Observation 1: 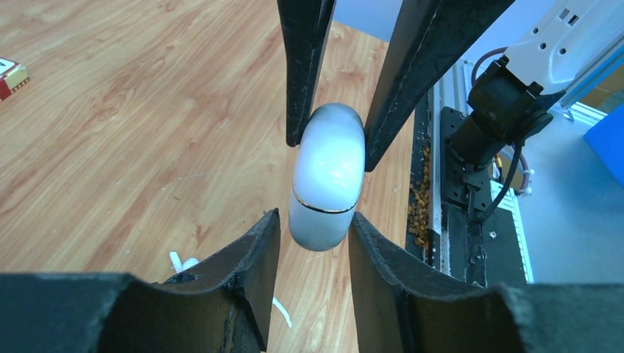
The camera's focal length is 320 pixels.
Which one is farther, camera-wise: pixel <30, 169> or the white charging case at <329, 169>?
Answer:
The more distant is pixel <30, 169>.
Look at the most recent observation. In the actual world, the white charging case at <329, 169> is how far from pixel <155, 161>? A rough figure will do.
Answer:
About 29cm.
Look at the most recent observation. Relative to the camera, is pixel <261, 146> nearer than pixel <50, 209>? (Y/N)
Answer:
N
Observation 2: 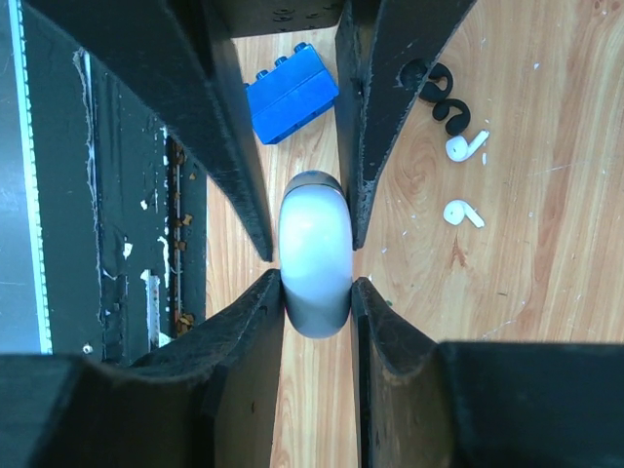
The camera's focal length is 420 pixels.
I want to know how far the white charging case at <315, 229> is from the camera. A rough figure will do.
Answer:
Approximately 12cm.
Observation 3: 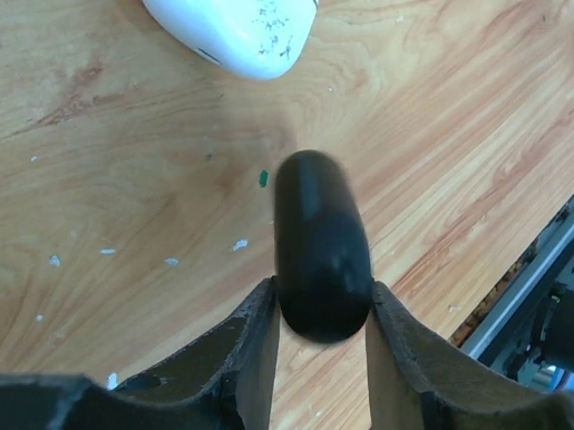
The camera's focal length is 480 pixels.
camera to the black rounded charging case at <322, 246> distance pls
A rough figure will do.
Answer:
12cm.
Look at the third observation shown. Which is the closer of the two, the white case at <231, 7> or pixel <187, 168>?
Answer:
The nearer one is the white case at <231, 7>.
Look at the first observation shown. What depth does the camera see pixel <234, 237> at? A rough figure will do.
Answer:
Looks like 30cm.
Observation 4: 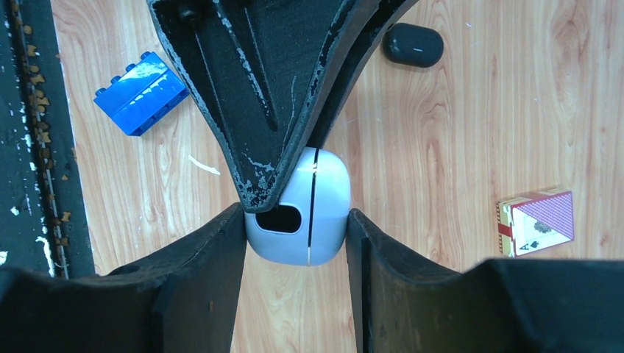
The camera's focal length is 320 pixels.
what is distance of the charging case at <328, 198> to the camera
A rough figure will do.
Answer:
Close to 12cm.
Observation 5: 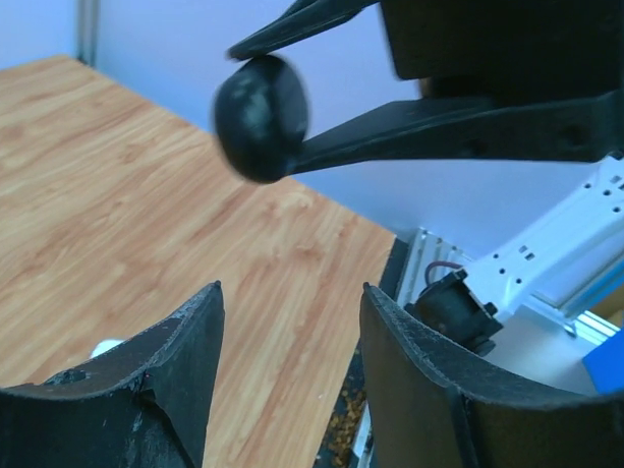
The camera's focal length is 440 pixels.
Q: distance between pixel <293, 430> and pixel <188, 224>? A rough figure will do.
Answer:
It's about 31cm.
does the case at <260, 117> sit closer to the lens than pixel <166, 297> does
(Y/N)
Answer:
Y
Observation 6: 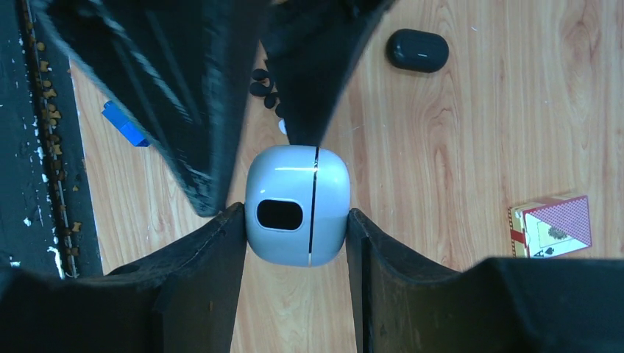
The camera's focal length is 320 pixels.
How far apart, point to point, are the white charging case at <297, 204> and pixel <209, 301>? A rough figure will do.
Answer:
Best guess: 5cm.
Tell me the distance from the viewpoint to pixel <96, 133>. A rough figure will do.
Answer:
Its depth is about 29cm.
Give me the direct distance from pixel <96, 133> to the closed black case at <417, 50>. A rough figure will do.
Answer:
Around 32cm.
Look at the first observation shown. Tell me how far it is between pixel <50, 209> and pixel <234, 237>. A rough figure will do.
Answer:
It comes to 16cm.
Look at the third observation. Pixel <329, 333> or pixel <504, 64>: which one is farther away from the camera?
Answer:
Pixel <504, 64>.
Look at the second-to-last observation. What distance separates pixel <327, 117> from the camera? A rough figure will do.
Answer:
About 77cm from the camera.
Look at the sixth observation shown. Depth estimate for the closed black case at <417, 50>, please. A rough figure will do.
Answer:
Estimated at 31cm.
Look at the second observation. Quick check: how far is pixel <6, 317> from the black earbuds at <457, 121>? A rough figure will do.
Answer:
I get 43cm.
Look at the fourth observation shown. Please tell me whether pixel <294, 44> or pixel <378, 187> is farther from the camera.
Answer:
Pixel <378, 187>.
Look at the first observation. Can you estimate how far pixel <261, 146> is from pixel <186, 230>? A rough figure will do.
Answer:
Somewhere around 13cm.
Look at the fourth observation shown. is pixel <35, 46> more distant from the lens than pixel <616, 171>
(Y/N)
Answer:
N
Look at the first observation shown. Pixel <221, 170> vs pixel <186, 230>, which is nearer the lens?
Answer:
Pixel <186, 230>.
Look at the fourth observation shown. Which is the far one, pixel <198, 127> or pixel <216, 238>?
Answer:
pixel <198, 127>
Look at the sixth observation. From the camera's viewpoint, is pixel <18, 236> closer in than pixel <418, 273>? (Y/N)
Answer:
N
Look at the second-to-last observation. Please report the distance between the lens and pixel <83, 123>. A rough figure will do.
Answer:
Looks like 68cm.
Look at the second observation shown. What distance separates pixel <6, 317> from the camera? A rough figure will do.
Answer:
It's about 41cm away.
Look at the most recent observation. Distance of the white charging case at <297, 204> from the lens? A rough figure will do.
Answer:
12cm, roughly.
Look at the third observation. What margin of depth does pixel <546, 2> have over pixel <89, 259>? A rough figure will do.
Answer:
15cm behind.
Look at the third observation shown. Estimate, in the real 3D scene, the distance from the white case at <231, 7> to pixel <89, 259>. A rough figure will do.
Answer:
Roughly 8cm.
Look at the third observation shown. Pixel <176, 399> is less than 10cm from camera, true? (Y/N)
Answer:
Y
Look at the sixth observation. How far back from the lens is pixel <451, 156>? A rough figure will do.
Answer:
Looks like 35cm.
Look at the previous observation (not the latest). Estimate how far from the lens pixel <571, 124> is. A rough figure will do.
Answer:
I'd say 14cm.
